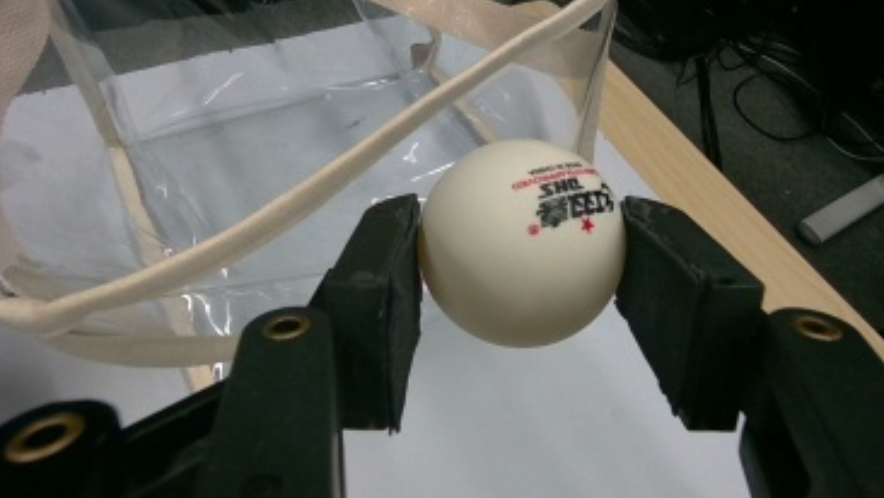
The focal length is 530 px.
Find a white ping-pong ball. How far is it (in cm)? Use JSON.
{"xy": [522, 245], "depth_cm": 8.0}
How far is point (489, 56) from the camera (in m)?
0.17
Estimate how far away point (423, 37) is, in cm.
39.4
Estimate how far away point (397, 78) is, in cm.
43.3
